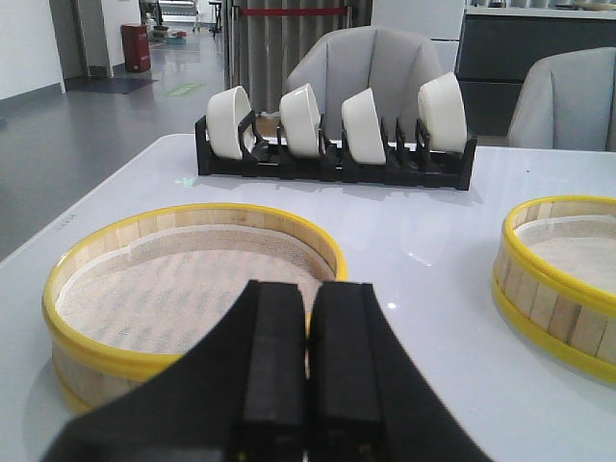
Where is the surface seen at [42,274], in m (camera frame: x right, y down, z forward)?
(-0.259, 0.064, 0.464)

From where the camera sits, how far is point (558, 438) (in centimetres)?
30.3

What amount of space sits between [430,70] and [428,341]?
44.94 inches

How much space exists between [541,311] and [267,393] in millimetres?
357

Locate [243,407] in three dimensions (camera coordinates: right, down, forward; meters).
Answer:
(-0.010, 0.030, 0.072)

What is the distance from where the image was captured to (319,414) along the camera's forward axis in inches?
2.86

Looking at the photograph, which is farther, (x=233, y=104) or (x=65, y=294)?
(x=233, y=104)

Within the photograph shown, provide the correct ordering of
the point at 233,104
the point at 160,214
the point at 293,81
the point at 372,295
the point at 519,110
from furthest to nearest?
1. the point at 293,81
2. the point at 519,110
3. the point at 233,104
4. the point at 160,214
5. the point at 372,295

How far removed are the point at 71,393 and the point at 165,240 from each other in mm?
169

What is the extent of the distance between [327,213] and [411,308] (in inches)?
8.22

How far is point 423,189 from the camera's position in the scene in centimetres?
68.5

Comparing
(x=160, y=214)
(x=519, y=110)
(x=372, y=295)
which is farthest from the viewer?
(x=519, y=110)

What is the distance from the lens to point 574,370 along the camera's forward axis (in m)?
0.358

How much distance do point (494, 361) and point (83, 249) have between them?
0.341m

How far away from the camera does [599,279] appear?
1.380ft

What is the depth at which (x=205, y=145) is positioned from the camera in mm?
692

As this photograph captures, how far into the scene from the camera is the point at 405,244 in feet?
1.748

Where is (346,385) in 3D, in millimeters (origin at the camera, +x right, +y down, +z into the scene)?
(6, 29, 78)

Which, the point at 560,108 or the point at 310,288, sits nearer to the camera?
the point at 310,288

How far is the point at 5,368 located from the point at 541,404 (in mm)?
387

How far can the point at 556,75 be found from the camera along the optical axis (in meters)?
1.000

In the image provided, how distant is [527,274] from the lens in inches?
15.00

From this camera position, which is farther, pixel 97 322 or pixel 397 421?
pixel 97 322
